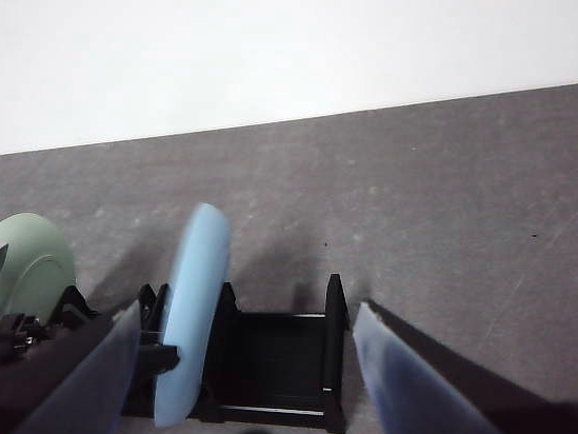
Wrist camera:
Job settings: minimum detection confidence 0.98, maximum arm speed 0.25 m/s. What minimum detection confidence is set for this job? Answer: The minimum detection confidence is 0.98.
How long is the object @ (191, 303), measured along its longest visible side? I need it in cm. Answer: 17.9 cm
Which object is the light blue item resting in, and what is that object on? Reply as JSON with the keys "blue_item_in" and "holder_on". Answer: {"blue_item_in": "black rack", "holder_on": "grey surface"}
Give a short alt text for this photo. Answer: Gripper over a black rack holding a blue object
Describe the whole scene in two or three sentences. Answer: A black rack-like frame sits on a dull grey surface, with a smooth light blue object standing in it. A pale green rounded object is partly visible at the left edge, and blurry gripper fingers reach in from the bottom. Beyond the grey surface is a plain white area.
